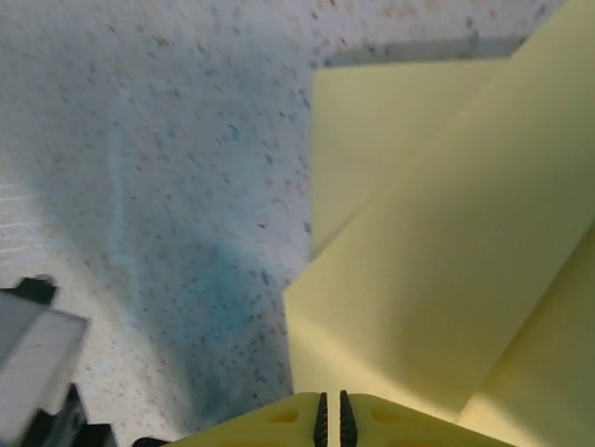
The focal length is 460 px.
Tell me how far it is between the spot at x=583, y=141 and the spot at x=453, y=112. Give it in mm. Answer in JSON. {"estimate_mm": 26}
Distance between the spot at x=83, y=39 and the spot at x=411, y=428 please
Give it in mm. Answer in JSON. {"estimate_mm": 218}
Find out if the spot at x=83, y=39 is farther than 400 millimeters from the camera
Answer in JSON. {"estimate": false}
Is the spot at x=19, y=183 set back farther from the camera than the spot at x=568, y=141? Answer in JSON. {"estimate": true}
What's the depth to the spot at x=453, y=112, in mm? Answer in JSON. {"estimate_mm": 90}
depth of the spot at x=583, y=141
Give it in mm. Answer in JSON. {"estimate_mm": 73}
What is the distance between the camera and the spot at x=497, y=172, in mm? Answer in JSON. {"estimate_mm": 77}
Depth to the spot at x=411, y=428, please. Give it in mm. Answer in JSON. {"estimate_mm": 69}
